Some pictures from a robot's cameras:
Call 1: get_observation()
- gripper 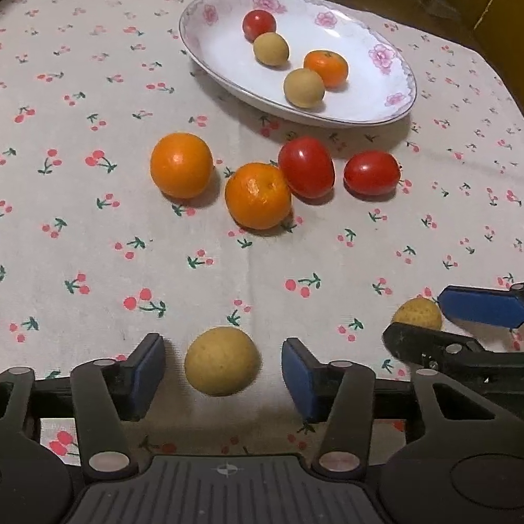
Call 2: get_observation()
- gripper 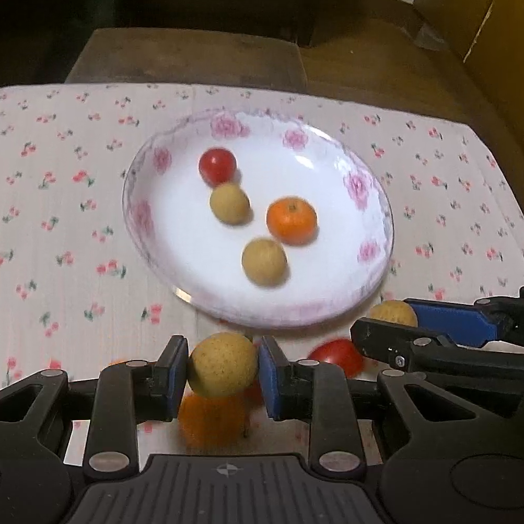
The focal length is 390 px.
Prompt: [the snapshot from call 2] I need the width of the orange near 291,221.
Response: 3.6 cm

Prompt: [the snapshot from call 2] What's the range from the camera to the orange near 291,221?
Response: 25.8 cm

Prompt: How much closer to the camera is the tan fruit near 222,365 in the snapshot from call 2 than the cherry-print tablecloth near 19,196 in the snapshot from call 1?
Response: 5.0 cm

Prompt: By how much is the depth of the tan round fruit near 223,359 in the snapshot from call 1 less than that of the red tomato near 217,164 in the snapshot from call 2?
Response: 12.6 cm

